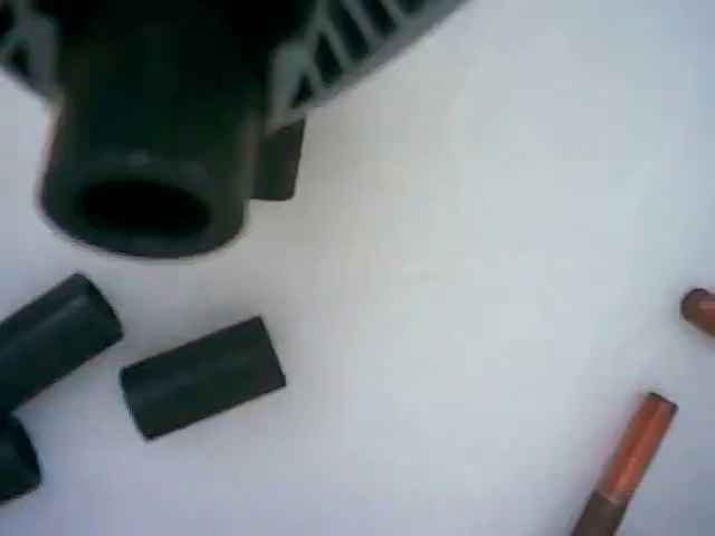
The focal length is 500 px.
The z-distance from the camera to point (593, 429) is 21 centimeters.
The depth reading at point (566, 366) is 21 centimeters.
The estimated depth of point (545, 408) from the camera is 21 centimeters.
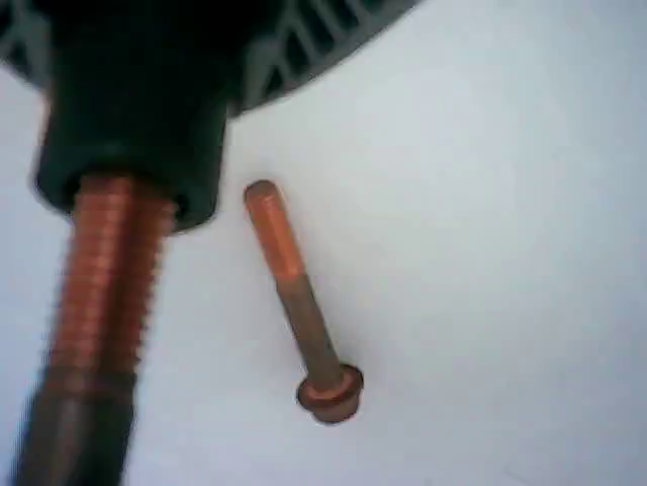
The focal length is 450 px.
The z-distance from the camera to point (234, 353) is 24 centimeters.
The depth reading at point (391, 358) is 24 centimeters.
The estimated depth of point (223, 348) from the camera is 24 centimeters.
